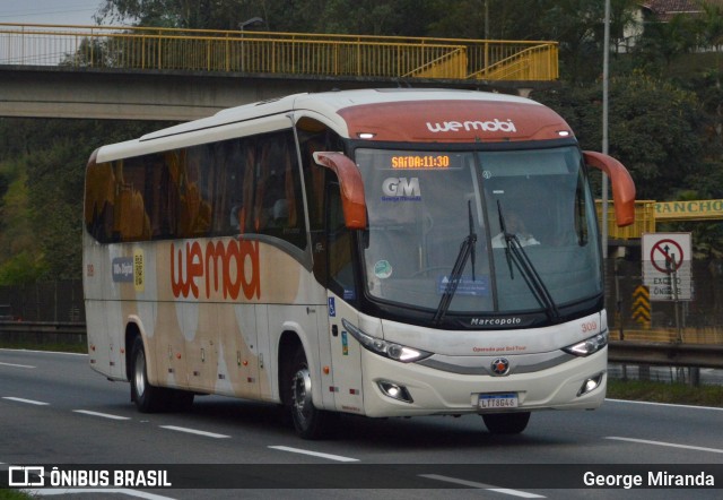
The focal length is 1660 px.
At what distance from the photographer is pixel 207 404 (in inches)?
890

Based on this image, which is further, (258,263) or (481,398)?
(258,263)

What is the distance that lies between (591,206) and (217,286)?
4.75 meters

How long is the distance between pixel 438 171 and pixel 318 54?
33.1 meters

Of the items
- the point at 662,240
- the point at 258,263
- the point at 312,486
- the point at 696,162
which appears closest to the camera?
the point at 312,486

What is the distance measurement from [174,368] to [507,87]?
2968 cm

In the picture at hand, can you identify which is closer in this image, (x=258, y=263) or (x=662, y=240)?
(x=258, y=263)

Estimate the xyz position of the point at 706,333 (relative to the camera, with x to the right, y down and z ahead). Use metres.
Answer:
(5.84, 1.41, 28.14)

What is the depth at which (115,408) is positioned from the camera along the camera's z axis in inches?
844

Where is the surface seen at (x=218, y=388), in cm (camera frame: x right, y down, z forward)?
(-157, 152, 1828)

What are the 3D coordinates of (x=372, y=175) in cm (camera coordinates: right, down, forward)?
(9, -65, 1470)

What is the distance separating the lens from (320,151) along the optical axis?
50.6 feet

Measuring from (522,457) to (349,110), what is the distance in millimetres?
3590

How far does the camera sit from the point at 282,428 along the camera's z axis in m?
17.7

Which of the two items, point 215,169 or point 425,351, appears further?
point 215,169

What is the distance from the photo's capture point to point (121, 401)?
23297 mm

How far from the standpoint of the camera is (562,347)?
1454cm

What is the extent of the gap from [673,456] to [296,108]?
16.5 feet

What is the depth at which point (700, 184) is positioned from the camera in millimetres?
65312

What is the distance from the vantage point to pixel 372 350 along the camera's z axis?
14328 mm

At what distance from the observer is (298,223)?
15836mm

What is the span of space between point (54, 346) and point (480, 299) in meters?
32.3

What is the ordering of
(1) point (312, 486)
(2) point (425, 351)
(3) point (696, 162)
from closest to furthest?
(1) point (312, 486), (2) point (425, 351), (3) point (696, 162)
